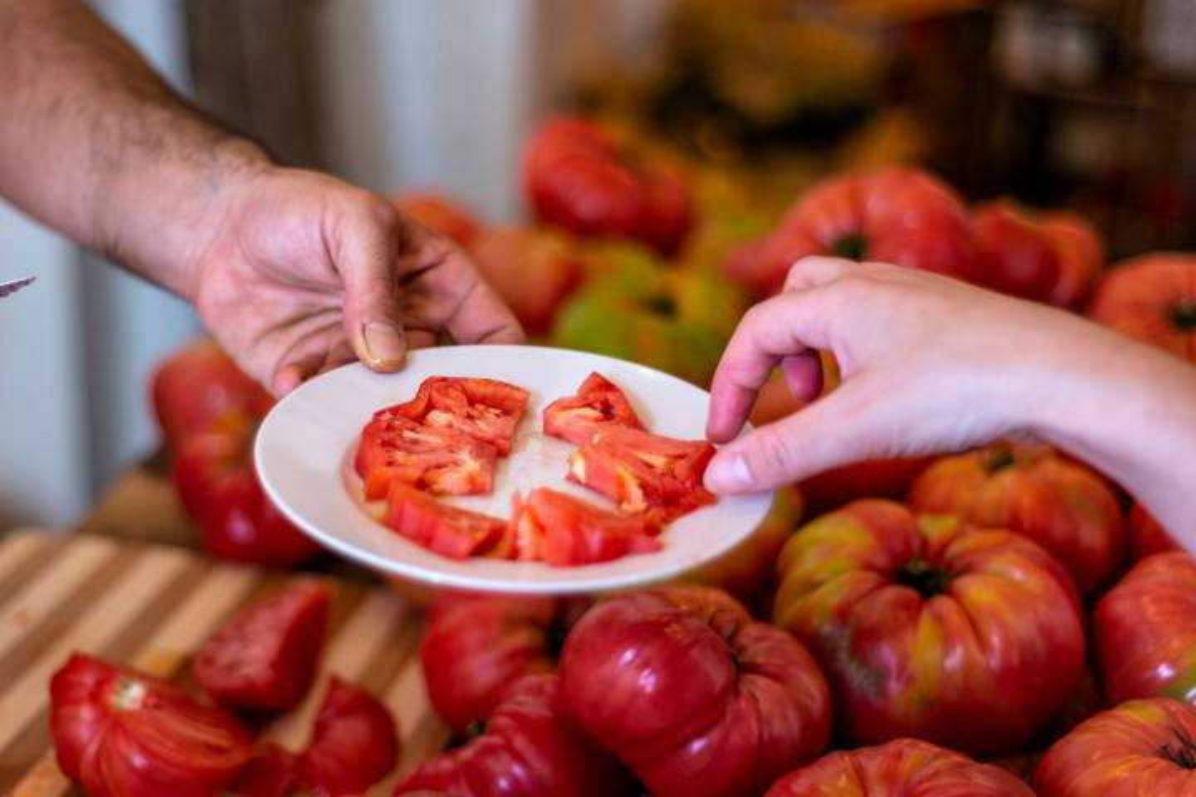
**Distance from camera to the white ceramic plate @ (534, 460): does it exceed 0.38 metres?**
Yes.

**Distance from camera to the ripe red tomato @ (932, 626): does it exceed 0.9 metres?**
No.

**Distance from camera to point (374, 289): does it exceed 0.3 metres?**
Yes.

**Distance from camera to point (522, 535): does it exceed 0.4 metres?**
Yes.

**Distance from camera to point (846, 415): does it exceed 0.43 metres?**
Yes.

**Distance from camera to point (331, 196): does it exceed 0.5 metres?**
Yes.

